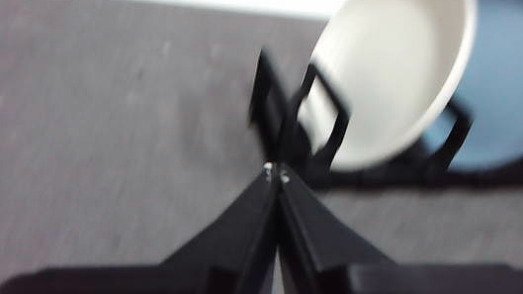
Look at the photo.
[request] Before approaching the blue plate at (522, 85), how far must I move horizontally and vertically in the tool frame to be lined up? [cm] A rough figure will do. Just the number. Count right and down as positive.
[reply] [+23, +7]
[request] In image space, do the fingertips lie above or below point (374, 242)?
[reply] above
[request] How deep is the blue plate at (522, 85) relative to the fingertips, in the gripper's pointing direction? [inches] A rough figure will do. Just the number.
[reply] 11
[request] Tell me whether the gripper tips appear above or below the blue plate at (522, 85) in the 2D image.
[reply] below
